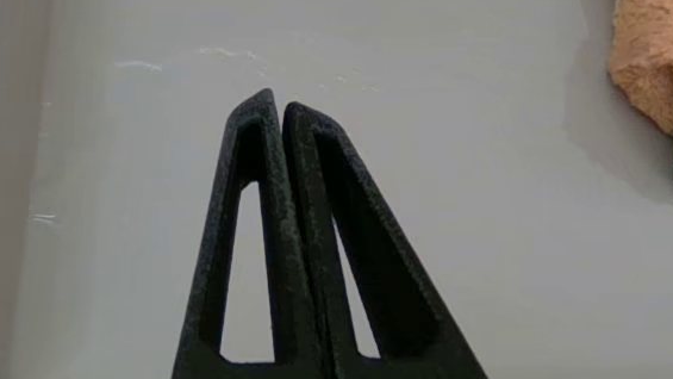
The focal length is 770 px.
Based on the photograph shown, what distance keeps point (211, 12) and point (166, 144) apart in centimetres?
6.5

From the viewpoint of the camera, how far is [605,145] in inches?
11.19

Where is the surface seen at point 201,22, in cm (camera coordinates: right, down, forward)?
(-5.4, -6.6, 29.7)

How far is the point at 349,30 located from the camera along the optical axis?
0.989 ft

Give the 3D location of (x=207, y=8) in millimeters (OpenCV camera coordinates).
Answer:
(-52, -72, 301)

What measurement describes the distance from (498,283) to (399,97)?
7.8 cm

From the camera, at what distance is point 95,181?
25.6 centimetres

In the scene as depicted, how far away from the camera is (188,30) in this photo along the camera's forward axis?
294 mm

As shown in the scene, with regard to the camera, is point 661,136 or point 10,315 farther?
point 661,136

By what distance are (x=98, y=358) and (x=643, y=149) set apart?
0.200m

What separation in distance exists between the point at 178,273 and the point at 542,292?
115 mm

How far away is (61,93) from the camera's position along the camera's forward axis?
27.3 centimetres

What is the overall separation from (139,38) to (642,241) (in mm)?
193

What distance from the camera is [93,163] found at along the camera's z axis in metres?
0.259

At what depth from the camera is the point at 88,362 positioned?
0.738 ft

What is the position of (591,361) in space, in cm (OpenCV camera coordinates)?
(7.4, 5.1, 24.1)

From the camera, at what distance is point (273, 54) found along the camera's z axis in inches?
11.48

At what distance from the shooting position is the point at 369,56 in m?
0.295

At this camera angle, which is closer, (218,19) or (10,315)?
(10,315)

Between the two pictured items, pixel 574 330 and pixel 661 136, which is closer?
pixel 574 330

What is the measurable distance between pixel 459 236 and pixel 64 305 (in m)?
0.129
